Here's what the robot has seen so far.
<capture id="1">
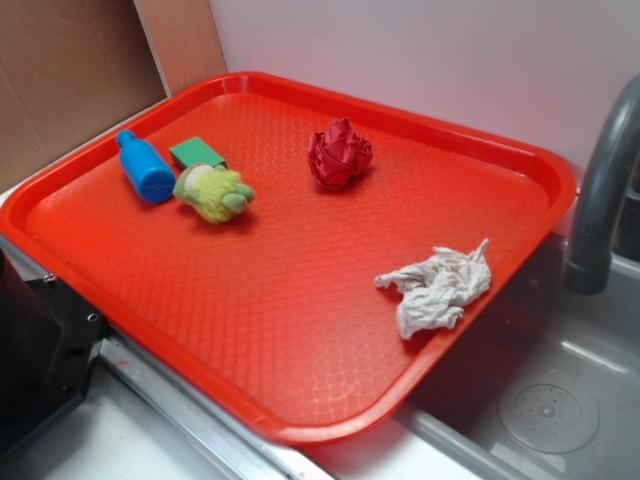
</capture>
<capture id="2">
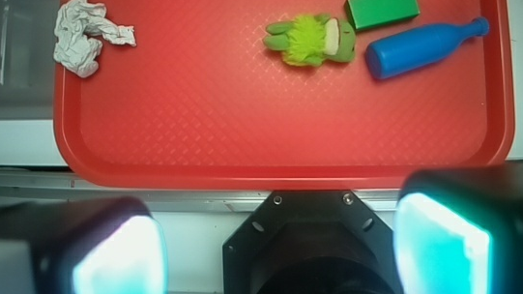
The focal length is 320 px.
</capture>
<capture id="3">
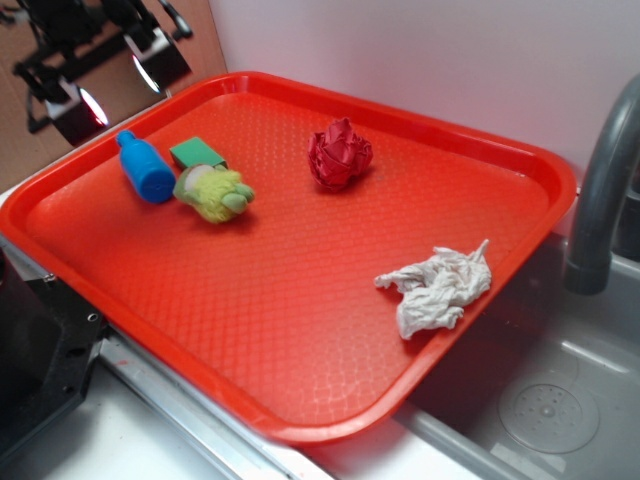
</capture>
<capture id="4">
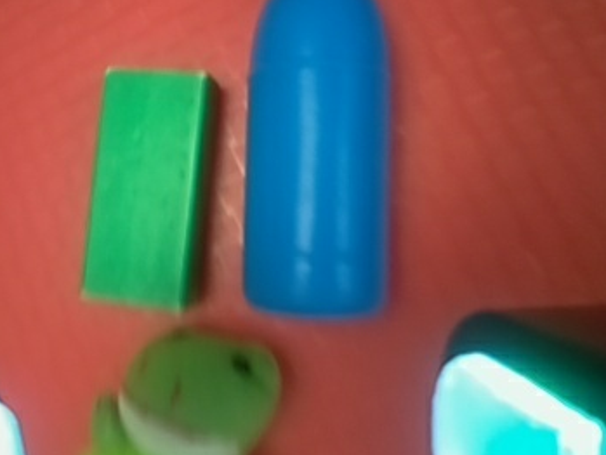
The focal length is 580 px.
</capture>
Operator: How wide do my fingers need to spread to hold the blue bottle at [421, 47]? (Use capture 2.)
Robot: ~3.4 cm
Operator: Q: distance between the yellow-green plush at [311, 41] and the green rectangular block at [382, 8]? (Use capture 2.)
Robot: ~7.3 cm
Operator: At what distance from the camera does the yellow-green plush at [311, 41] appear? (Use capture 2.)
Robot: ~25.4 cm
